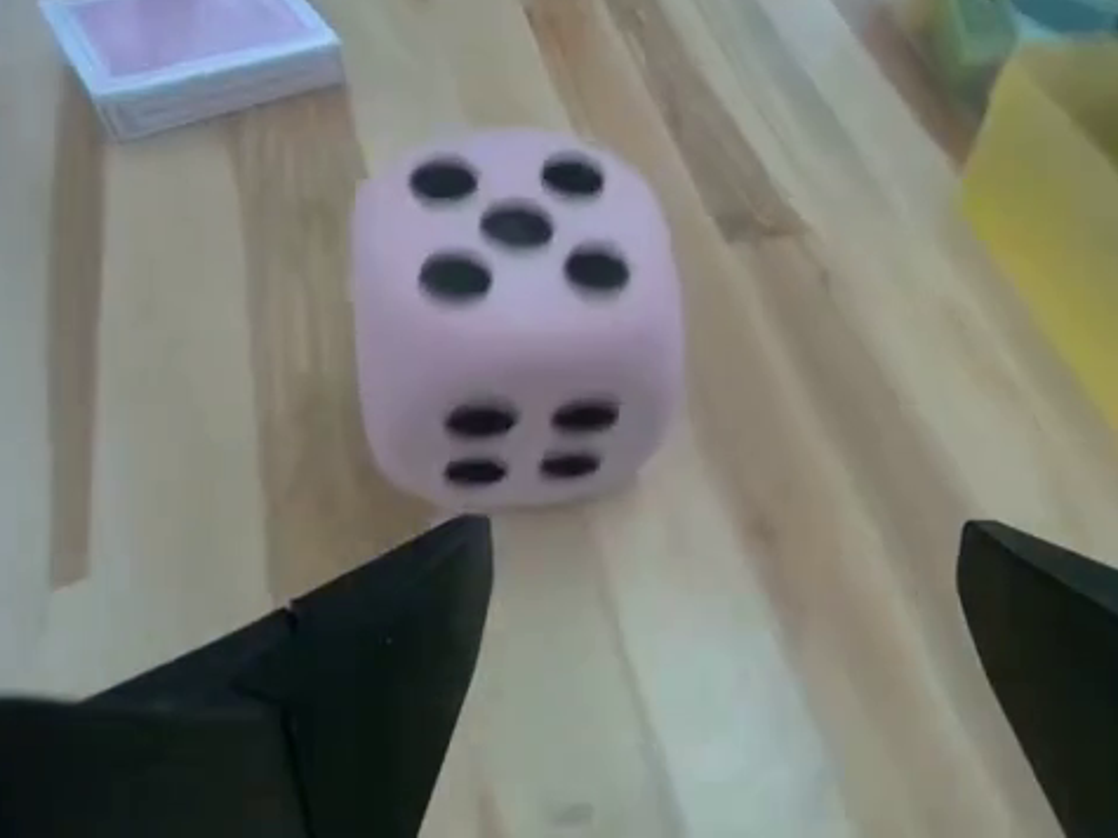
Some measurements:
Prompt: Is the breadth of the pink die smaller than 0.2 meters? (Y/N)
Response: Y

